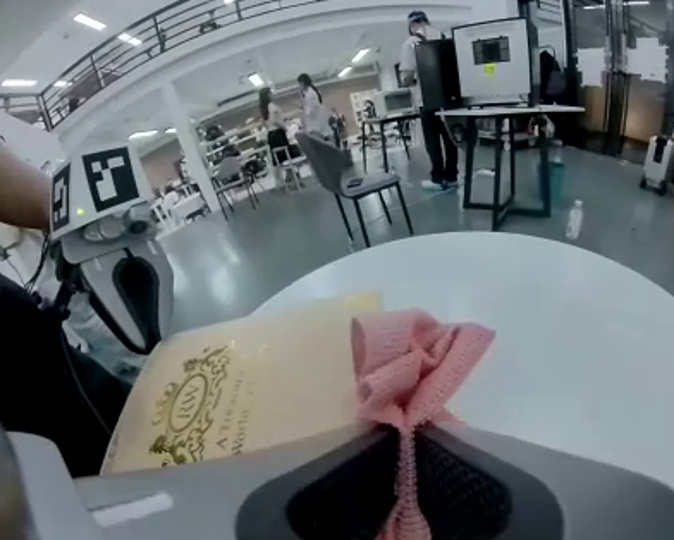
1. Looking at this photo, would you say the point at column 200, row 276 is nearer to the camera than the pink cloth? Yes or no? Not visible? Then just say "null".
No
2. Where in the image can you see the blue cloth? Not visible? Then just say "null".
null
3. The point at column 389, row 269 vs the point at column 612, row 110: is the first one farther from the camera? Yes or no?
No
